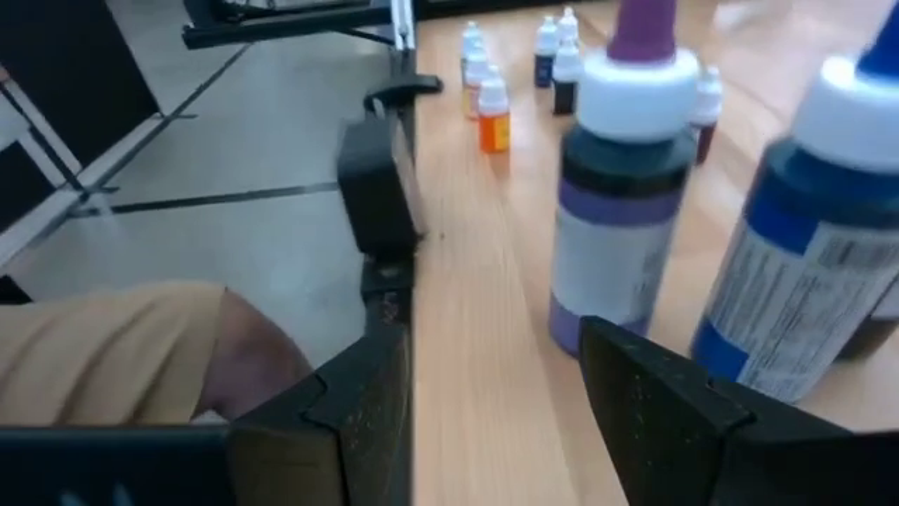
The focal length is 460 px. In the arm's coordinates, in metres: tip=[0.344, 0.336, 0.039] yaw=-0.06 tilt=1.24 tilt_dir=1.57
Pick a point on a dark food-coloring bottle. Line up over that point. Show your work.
Dark food-coloring bottle: at (628, 145)
Where the gripper would land: (509, 437)
Error right in the picture ≈ 0.037 m
Error up in the picture ≈ 0.031 m
Picture right, in the arm's axes = (cos(yaw), sin(yaw)) = (cos(-0.06), sin(-0.06)) = (0.998, -0.060)
Picture up, in the arm's axes = (-sin(yaw), cos(yaw)) = (0.060, 0.998)
Move = error right × picture right + error up × picture up = 0.037 × (0.998, -0.060) + 0.031 × (0.060, 0.998) = (0.039, 0.029) m
Target = tip + move = (0.344, 0.336) + (0.039, 0.029) = (0.383, 0.365) m
Length of the move = √(0.039² + 0.029²) = 0.049 m
Lined up to begin with (within 0.02 m)? 0.049 ≥ 0.02, so no
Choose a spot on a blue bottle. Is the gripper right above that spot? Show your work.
Blue bottle: at (809, 267)
Where the gripper would land: (509, 437)
Error right in the picture ≈ 0.075 m
Error up in the picture ≈ 0.007 m
Picture right, in the arm's axes = (cos(yaw), sin(yaw)) = (cos(-0.06), sin(-0.06)) = (0.998, -0.060)
Picture up, in the arm's axes = (-sin(yaw), cos(yaw)) = (0.060, 0.998)
Move = error right × picture right + error up × picture up = 0.075 × (0.998, -0.060) + 0.007 × (0.060, 0.998) = (0.075, 0.002) m
Target = tip + move = (0.344, 0.336) + (0.075, 0.002) = (0.419, 0.338) m
Length of the move = √(0.075² + 0.002²) = 0.075 m
Lined up (within 0.02 m)? 0.075 ≥ 0.02, so no
